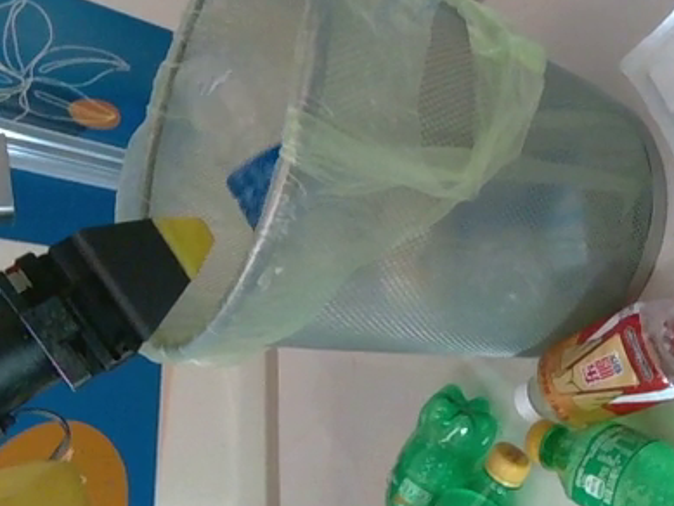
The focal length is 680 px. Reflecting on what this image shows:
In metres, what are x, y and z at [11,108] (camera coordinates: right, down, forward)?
(-0.390, -0.175, 0.867)

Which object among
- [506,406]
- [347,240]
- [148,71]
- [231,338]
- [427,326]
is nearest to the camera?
[347,240]

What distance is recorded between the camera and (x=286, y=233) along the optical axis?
293mm

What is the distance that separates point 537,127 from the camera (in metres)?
0.37

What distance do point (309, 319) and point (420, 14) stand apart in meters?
0.16

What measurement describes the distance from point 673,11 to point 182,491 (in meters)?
0.75

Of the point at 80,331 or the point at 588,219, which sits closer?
the point at 80,331

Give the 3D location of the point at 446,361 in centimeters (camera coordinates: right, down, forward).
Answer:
(9.9, 9.8, 60.8)

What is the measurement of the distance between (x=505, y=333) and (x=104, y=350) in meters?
0.23

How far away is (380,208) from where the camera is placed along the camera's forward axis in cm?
30.5

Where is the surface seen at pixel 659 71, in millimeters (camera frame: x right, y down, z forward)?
(226, -128, 455)

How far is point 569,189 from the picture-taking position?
0.38 metres

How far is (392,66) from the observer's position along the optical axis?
11.61 inches

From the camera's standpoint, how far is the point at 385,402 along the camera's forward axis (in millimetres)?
684

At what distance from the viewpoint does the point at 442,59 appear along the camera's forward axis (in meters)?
0.32

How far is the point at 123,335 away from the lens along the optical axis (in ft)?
1.10

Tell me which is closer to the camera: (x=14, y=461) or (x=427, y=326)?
(x=427, y=326)

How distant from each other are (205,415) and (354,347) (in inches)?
22.16

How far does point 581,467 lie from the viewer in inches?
15.33

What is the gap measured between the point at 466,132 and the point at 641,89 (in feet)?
0.70

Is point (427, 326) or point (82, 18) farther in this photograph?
point (82, 18)

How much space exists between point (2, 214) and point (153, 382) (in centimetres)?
57.9

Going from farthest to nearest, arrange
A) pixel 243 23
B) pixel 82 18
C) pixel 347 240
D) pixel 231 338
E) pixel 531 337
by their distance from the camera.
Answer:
1. pixel 82 18
2. pixel 243 23
3. pixel 531 337
4. pixel 231 338
5. pixel 347 240
